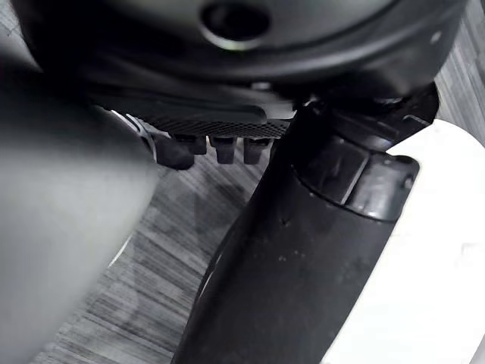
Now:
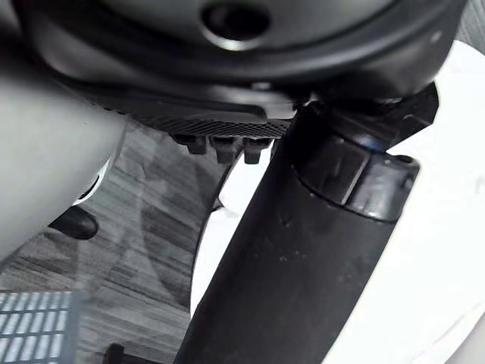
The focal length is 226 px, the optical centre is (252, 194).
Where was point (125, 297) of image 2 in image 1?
[101, 328]
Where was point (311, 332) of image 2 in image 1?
moved
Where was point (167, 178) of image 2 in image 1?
[166, 211]
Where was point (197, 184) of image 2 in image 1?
[194, 219]
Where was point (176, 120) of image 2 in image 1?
on the gripper
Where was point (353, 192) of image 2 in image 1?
on the gripper
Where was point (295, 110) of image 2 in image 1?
on the gripper
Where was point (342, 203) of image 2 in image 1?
on the gripper
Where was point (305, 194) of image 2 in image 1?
on the gripper
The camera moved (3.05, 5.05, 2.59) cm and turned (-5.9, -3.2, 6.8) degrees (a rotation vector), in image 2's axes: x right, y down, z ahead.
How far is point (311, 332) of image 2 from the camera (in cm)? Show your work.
Match in image 1: it moved, so can't triangulate
Estimated depth ≈ 6.4 cm
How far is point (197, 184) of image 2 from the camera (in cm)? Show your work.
Match in image 1: (194, 219)
Lens distortion: small
Without the rotation = (194, 219) rotated by (5.9, 3.2, -6.8) degrees = (210, 201)
Disparity in y = 201 - 184 = 17 px
Pixels from centre = 201 - 194 = 7 px
Depth = (focal length × move down - pixels from centre × move ahead) / disparity = (226 × 5.05 - 7 × 2.59) / 17 = (1141.3 - 18.13) / 17 = 1123.17 / 17 = 66.1 cm
